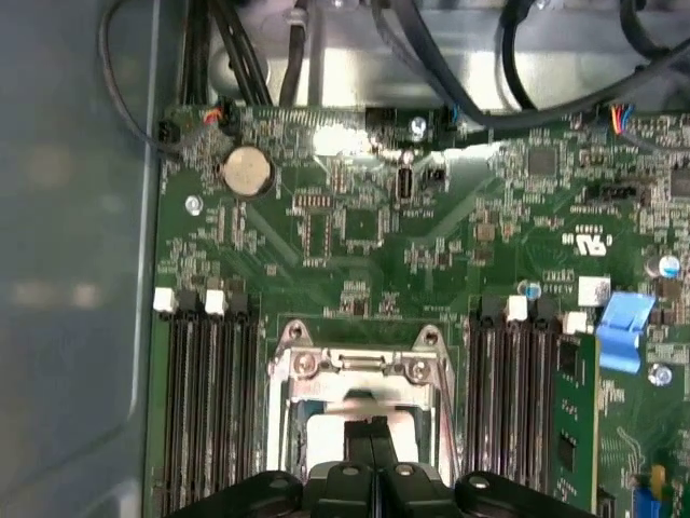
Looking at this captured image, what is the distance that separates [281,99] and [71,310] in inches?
4.84

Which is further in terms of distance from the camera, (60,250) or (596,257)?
(596,257)

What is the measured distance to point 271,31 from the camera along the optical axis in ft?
0.665

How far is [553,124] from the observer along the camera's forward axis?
17.8 centimetres

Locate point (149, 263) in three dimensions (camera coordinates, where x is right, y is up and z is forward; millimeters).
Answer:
(-82, 0, 181)

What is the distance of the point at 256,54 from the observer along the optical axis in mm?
203

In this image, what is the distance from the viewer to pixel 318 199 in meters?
0.181

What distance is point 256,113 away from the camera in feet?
0.604

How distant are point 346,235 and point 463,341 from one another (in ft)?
0.212

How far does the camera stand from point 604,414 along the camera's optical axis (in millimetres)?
172

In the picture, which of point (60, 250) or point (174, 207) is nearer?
point (60, 250)

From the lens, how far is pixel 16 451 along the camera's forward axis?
11.6 centimetres

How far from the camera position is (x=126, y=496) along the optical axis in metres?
0.173

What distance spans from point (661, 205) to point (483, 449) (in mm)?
124

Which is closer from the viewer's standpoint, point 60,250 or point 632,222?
point 60,250

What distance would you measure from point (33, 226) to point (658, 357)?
227mm

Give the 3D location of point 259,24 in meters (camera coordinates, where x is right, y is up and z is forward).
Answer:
(-0.040, 0.115, 0.204)
